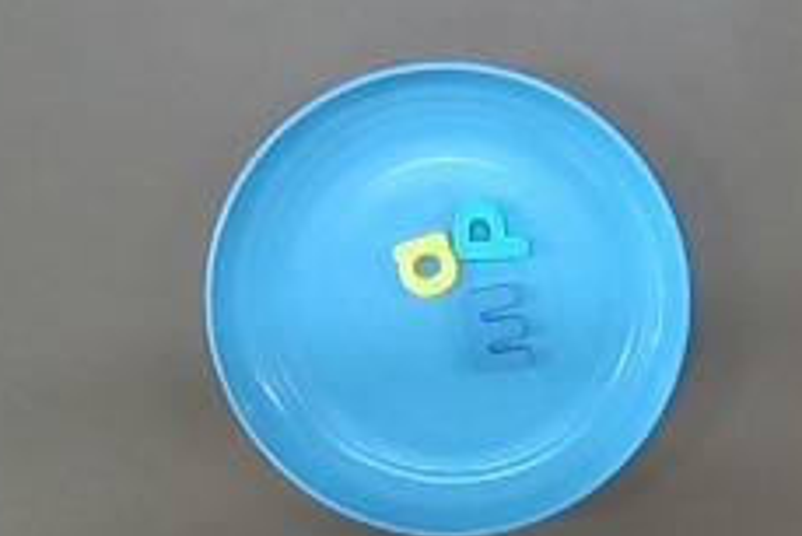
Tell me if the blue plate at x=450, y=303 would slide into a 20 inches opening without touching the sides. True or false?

true

